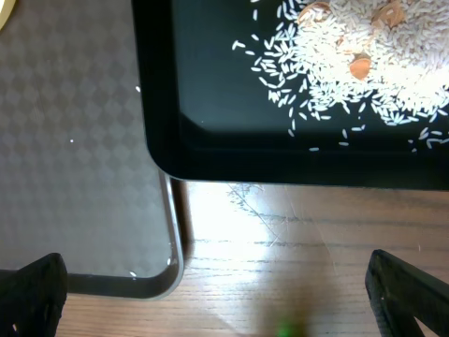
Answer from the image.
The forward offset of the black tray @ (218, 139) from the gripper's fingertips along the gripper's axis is 14.0 cm.
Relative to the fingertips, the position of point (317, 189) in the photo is higher.
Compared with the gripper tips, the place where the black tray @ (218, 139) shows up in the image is higher.
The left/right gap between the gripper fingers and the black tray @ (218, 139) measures 0.5 cm to the right.
